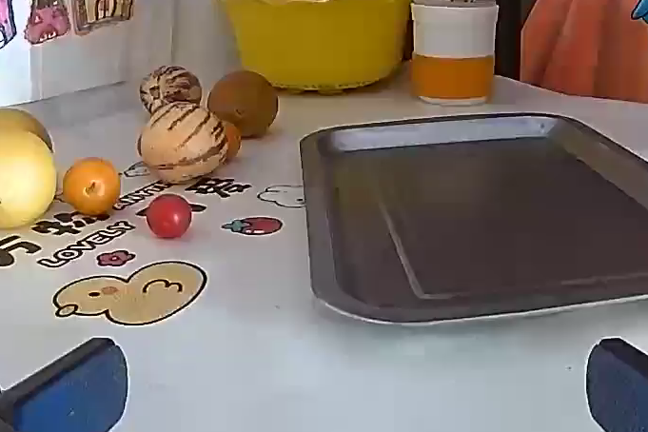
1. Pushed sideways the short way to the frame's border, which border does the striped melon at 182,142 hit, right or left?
left
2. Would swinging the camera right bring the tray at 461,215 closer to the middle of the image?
yes
